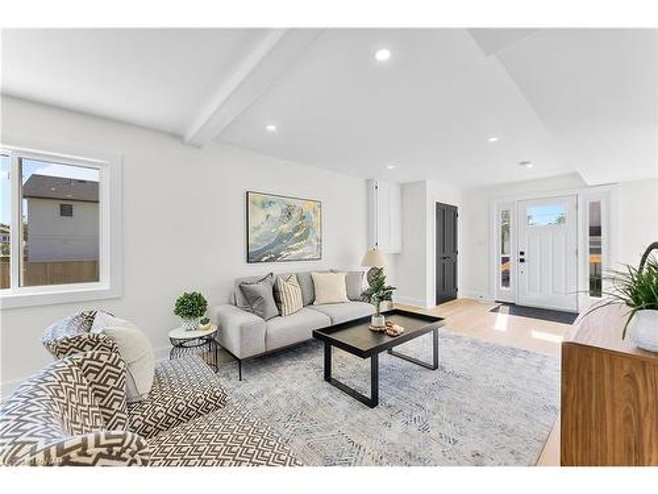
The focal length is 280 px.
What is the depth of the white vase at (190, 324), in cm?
252.5
